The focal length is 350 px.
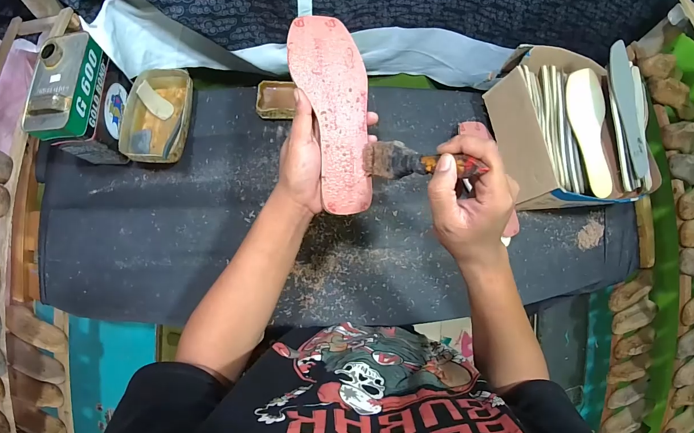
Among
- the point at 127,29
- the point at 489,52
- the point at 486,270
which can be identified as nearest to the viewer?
the point at 486,270

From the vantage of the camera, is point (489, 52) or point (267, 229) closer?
point (267, 229)

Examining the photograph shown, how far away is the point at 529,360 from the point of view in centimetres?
35.4

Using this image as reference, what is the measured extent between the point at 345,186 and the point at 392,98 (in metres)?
0.36

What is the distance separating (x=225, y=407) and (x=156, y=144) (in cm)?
53.4

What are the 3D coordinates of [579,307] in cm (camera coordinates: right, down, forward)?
(79.6, 31.4, 97.5)

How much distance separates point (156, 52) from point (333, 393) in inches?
33.30

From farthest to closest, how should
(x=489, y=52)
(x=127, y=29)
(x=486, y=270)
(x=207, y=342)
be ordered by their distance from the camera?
(x=489, y=52) > (x=127, y=29) > (x=207, y=342) > (x=486, y=270)

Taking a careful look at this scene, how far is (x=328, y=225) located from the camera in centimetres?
63.1

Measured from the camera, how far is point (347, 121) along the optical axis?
39.1 cm

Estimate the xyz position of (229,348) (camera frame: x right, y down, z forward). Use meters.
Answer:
(-0.132, 0.156, 0.372)

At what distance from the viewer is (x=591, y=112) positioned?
0.53 m

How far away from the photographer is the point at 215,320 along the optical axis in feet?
1.23

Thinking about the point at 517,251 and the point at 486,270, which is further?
the point at 517,251

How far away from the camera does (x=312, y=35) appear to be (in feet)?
1.23

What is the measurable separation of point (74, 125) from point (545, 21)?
3.322ft

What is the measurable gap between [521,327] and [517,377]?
6.9cm

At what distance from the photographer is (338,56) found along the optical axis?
0.38 m

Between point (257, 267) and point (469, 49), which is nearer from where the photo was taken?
point (257, 267)

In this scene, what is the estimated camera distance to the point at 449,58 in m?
0.88

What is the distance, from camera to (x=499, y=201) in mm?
270

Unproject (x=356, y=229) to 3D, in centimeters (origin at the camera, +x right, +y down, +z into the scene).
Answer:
(1.7, 2.4, 63.8)

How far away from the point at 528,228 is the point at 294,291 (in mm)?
501
